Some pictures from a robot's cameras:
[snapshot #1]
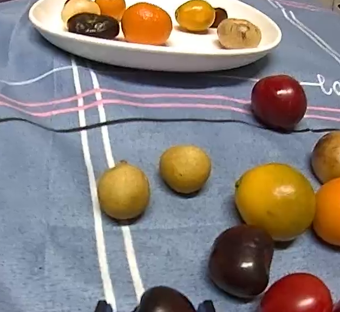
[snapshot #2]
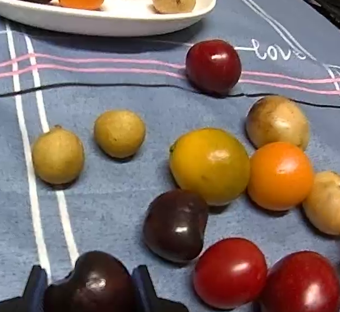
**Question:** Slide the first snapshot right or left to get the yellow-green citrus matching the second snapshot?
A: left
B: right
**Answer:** A

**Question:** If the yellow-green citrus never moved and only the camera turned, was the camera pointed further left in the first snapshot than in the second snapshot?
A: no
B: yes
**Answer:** B

